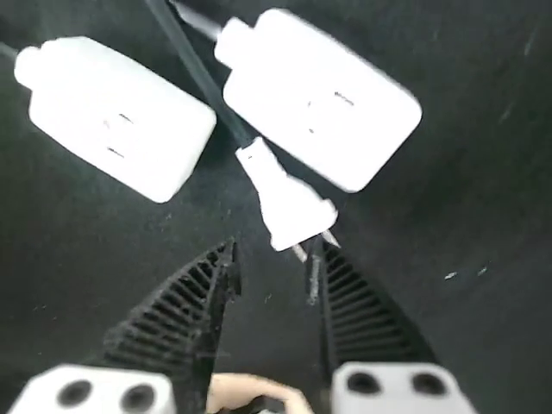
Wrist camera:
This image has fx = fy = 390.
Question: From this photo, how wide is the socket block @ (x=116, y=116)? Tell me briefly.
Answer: The socket block @ (x=116, y=116) is approximately 3.3cm in width.

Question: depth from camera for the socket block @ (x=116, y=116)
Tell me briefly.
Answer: The depth of the socket block @ (x=116, y=116) is 11.0cm.

